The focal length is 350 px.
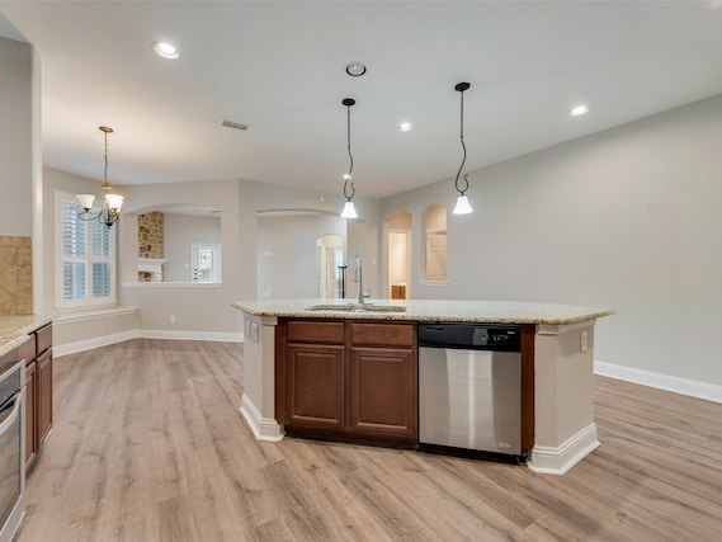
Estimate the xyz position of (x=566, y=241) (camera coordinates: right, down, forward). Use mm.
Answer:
(2476, -351, 4292)

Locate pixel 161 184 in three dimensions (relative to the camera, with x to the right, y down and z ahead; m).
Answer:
(-3.36, -1.45, 5.88)

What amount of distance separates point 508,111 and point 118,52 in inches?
125

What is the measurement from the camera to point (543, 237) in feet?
14.9

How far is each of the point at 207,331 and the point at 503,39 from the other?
18.4 ft

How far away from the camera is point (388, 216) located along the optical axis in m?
7.28

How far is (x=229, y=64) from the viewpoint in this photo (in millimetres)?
2508

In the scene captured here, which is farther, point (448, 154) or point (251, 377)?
point (448, 154)

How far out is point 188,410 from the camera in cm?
300

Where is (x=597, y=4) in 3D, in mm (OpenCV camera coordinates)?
(1331, -1503, 2012)

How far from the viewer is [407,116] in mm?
3409

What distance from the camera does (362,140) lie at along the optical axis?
13.2 ft

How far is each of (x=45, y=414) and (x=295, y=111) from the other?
2.96 m

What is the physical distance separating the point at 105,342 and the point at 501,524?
6040 millimetres

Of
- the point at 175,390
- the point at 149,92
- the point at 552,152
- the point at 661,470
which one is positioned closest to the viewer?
the point at 661,470

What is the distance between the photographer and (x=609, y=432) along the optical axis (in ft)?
8.56

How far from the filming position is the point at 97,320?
5.37 metres

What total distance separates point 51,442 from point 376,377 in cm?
230

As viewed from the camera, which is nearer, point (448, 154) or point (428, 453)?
point (428, 453)

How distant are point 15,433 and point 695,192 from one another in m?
5.13

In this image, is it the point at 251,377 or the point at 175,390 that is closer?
the point at 251,377

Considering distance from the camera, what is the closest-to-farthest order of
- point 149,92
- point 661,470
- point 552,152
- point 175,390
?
point 661,470 → point 149,92 → point 175,390 → point 552,152

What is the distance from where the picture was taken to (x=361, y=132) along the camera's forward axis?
150 inches
